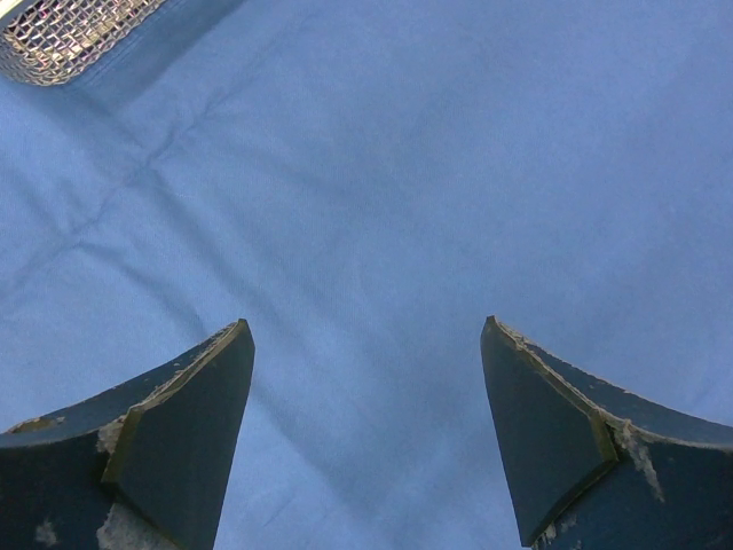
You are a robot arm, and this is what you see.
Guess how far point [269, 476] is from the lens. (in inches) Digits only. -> 9.7
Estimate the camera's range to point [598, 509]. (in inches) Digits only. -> 2.9
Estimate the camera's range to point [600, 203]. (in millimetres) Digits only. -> 273
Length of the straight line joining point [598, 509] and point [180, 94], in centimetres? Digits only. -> 26.6
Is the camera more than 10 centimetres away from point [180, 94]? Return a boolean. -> True
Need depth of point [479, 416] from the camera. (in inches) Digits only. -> 10.1
